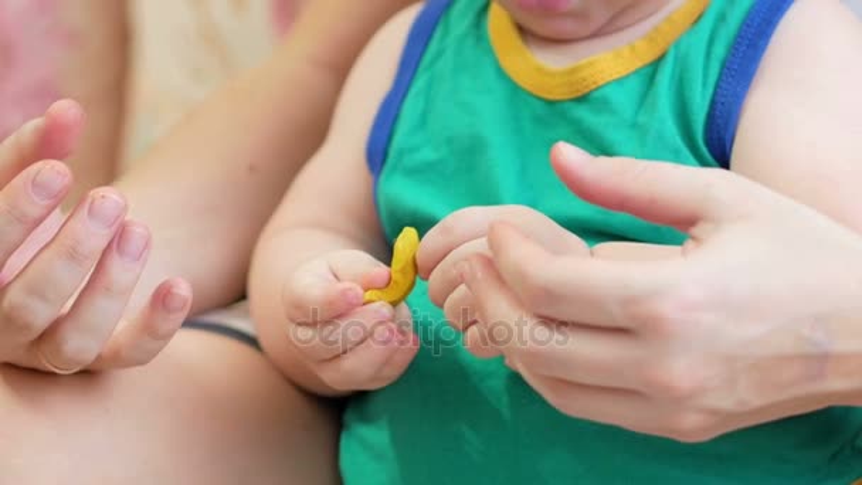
1. Please check if the yellow plasticine figure at (399, 270)'s width goes beyond 2 centimeters.
Options: Yes | No
No
2. the depth at the yellow plasticine figure at (399, 270)?
Options: 55.8 centimeters | 31.2 centimeters
55.8 centimeters
